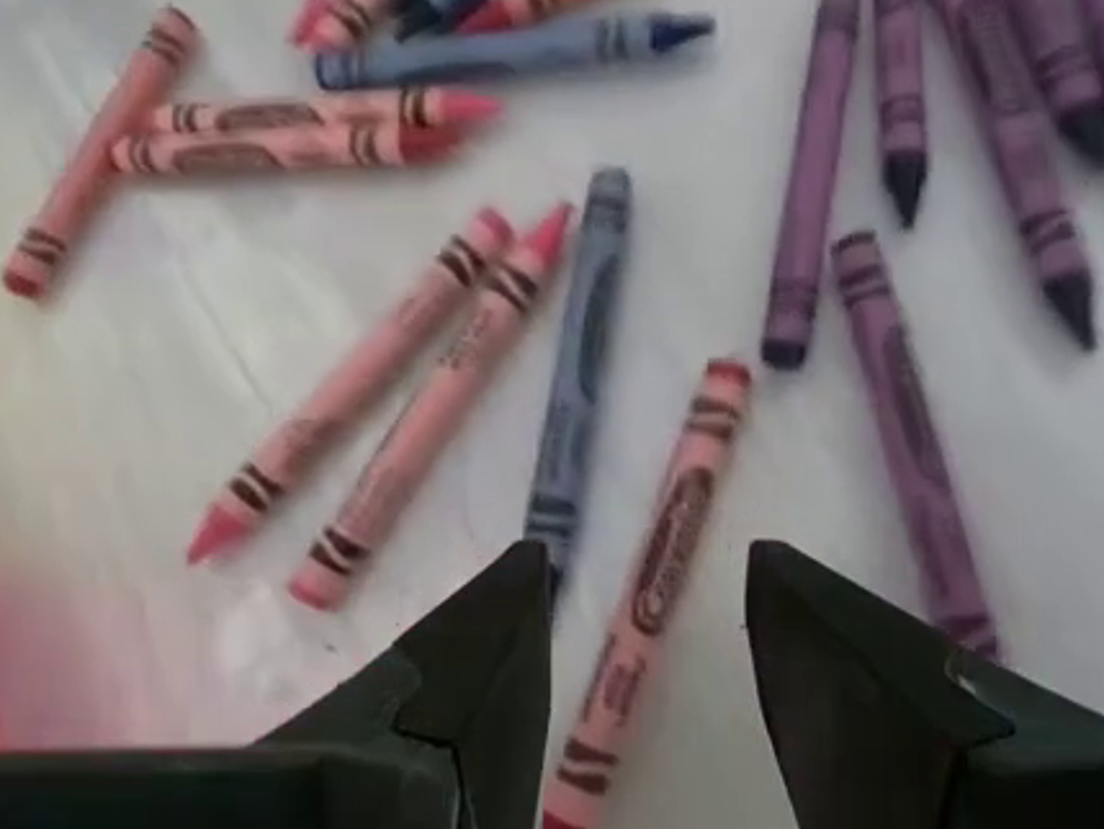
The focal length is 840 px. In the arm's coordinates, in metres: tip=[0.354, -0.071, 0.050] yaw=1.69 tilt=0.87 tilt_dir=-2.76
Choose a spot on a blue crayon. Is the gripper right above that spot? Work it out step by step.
Blue crayon: pixel (582, 42)
Going straight down, the gripper lands at: (693, 645)
Gap right in the picture ≈ -0.012 m
Gap up in the picture ≈ 0.129 m
Picture right, in the arm's axes = (cos(yaw), sin(yaw)) = (cos(1.69), sin(1.69)) = (-0.119, 0.993)
Picture up, in the arm's axes = (-sin(yaw), cos(yaw)) = (-0.993, -0.119)
Move = gap right × picture right + gap up × picture up = -0.012 × (-0.119, 0.993) + 0.129 × (-0.993, -0.119) = (-0.127, -0.027) m
Goal = tip + move = (0.354, -0.071) + (-0.127, -0.027) = (0.227, -0.098) m
Length of the move = √((-0.127)² + (-0.027)²) = 0.130 m
Lined up (within 0.02 m)? 0.130 ≥ 0.02, so no
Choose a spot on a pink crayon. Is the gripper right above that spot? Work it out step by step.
Pink crayon: pixel (428, 420)
Going straight down, the gripper lands at: (693, 645)
Gap right in the picture ≈ -0.045 m
Gap up in the picture ≈ 0.043 m
Picture right, in the arm's axes = (cos(yaw), sin(yaw)) = (cos(1.69), sin(1.69)) = (-0.119, 0.993)
Picture up, in the arm's axes = (-sin(yaw), cos(yaw)) = (-0.993, -0.119)
Move = gap right × picture right + gap up × picture up = -0.045 × (-0.119, 0.993) + 0.043 × (-0.993, -0.119) = (-0.037, -0.050) m
Goal = tip + move = (0.354, -0.071) + (-0.037, -0.050) = (0.317, -0.121) m
Length of the move = √((-0.037)² + (-0.050)²) = 0.062 m
Lined up (within 0.02 m)? 0.062 ≥ 0.02, so no
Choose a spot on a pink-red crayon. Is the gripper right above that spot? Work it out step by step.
Pink-red crayon: pixel (39, 253)
Going straight down, the gripper lands at: (693, 645)
Gap right in the picture ≈ -0.153 m
Gap up in the picture ≈ 0.102 m
Picture right, in the arm's axes = (cos(yaw), sin(yaw)) = (cos(1.69), sin(1.69)) = (-0.119, 0.993)
Picture up, in the arm's axes = (-sin(yaw), cos(yaw)) = (-0.993, -0.119)
Move = gap right × picture right + gap up × picture up = -0.153 × (-0.119, 0.993) + 0.102 × (-0.993, -0.119) = (-0.083, -0.164) m
Goal = tip + move = (0.354, -0.071) + (-0.083, -0.164) = (0.271, -0.235) m
Length of the move = √((-0.083)² + (-0.164)²) = 0.184 m
Lined up (within 0.02 m)? 0.184 ≥ 0.02, so no
